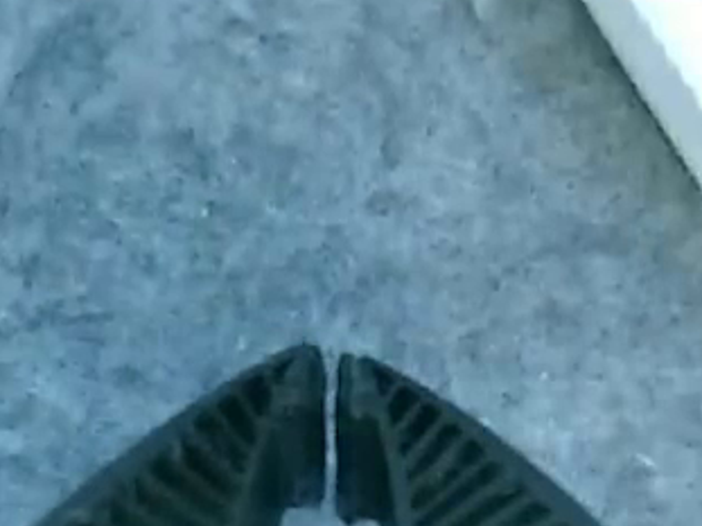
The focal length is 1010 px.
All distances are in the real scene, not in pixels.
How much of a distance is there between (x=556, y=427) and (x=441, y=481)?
0.120 feet

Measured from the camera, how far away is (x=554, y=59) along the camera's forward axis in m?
0.141

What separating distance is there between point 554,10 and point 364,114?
31 mm

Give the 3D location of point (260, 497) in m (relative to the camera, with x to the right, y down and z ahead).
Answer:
(-0.009, 0.024, 0.108)

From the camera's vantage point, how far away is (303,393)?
11.8 cm

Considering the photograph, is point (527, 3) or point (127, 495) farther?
point (527, 3)

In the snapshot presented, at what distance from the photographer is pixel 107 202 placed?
5.67 inches

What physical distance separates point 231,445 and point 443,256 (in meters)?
0.044

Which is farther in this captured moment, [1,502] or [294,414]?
[1,502]

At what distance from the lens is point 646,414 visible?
0.453ft

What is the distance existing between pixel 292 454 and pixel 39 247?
0.052 metres

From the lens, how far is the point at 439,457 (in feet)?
0.363

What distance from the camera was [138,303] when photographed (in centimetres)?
14.3

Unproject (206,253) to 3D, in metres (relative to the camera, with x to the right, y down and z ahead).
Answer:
(-0.020, -0.001, 0.143)

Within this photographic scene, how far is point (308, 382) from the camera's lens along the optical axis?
0.394 feet

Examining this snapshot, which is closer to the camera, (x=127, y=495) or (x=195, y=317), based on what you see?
(x=127, y=495)

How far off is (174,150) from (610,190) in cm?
6.1

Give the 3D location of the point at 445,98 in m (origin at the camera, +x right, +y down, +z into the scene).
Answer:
(0.013, -0.023, 0.142)

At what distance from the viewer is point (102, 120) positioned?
145 millimetres

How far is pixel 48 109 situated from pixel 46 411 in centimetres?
4.2

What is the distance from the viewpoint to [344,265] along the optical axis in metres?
0.142
